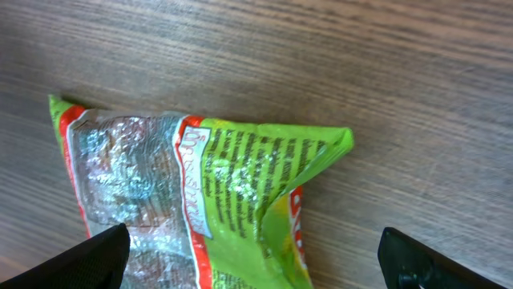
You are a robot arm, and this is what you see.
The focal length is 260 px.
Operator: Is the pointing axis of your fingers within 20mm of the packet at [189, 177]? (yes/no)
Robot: No
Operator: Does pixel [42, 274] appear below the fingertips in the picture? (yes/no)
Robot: Yes
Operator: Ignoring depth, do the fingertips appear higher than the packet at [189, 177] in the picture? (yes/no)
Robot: No
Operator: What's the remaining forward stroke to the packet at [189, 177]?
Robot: 2.0cm
